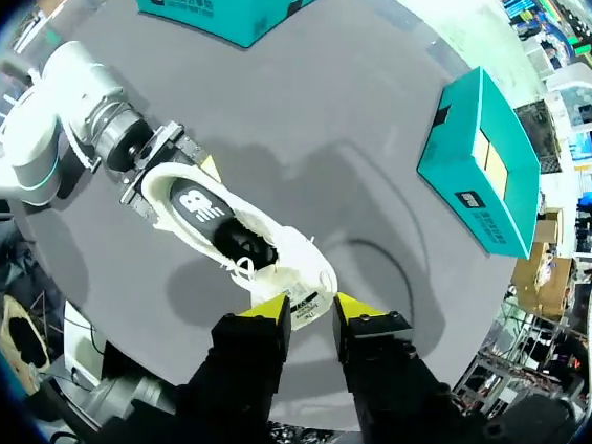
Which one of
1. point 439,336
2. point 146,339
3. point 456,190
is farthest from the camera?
point 439,336

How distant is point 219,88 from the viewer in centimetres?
30.7

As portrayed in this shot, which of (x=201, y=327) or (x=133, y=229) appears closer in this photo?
(x=133, y=229)

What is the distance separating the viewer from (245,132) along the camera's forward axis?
1.050 feet

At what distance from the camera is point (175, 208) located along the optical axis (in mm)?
266

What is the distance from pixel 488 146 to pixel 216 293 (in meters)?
0.758

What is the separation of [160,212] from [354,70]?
414 mm

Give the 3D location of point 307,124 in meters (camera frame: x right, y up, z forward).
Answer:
(0.017, 0.160, 0.339)

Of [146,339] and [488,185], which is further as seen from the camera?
[146,339]

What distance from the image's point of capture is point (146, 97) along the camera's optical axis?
11.00 inches

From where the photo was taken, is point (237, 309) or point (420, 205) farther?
point (420, 205)

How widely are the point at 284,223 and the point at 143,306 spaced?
0.285 metres

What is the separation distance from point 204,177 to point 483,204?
46.5cm

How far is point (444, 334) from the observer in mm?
422

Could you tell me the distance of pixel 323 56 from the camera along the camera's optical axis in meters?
0.339

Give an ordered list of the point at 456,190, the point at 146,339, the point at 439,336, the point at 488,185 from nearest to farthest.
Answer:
the point at 488,185, the point at 146,339, the point at 456,190, the point at 439,336

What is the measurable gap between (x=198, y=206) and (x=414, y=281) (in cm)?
40.7

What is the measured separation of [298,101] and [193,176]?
21.9 centimetres

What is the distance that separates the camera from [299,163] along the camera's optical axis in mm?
338

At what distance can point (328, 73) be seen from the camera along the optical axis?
342mm

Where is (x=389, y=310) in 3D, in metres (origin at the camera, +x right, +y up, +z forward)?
(0.178, -0.175, 0.381)

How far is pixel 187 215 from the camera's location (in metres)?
0.271

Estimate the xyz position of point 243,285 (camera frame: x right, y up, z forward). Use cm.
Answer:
(-7.5, -9.0, 30.3)
